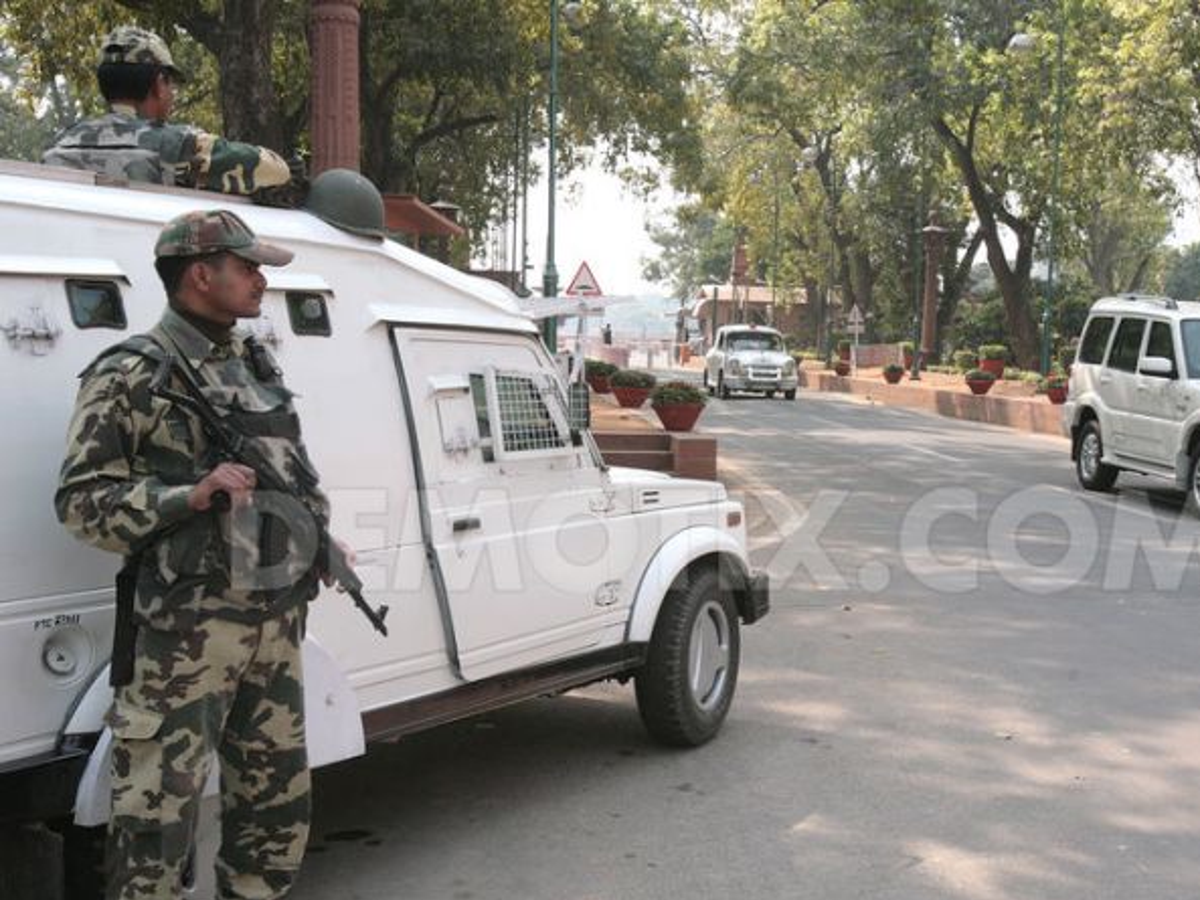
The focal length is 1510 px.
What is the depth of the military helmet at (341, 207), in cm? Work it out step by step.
Opposite edges: (304, 203), (384, 203)
Actual span: about 23.4 cm
Span in pixels = 384 - 304 = 80 px
Depth = focal length * actual span / span in pixels = 1510 * 23.4 / 80 = 441.7 cm
